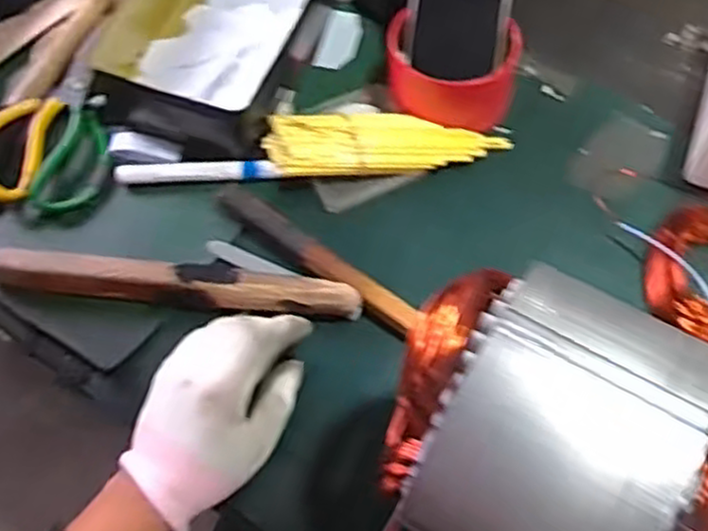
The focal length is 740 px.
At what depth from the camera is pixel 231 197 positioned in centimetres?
59.5

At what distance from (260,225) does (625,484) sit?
13.83 inches

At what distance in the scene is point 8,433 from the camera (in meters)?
1.377

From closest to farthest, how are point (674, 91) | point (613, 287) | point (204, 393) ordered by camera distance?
point (204, 393)
point (613, 287)
point (674, 91)

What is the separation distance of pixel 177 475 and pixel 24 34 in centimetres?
45.9

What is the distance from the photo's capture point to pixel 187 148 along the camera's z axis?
0.628 m

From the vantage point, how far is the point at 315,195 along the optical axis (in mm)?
606

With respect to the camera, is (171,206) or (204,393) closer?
(204,393)

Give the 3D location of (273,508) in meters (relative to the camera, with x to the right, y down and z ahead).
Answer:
(-0.055, 0.165, 0.502)

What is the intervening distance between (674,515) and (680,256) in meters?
0.290

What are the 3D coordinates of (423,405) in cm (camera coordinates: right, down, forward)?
(3.2, 6.5, 34.3)

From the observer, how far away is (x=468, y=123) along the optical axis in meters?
0.619

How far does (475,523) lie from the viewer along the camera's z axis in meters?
0.325

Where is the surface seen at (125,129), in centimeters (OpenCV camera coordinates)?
(-19.5, -11.6, 64.0)

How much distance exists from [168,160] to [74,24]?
0.573ft

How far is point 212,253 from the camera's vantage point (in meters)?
0.583

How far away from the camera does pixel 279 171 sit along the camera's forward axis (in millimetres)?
598

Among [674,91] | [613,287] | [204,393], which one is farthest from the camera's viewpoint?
[674,91]

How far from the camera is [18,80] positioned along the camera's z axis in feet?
2.184

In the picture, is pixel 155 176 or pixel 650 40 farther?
pixel 650 40

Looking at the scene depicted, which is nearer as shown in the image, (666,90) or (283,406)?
(283,406)

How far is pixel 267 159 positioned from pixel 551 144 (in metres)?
0.239

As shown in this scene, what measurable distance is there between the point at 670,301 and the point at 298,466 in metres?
0.300
